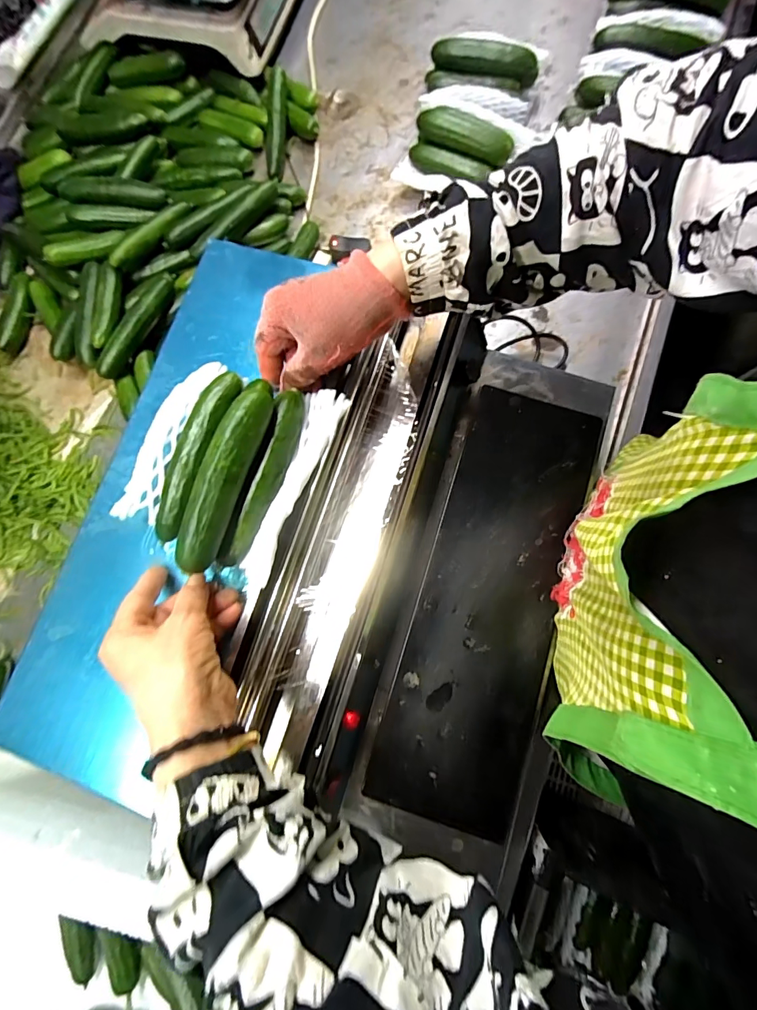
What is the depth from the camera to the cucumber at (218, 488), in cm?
30.6
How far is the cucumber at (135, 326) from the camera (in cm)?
55.2
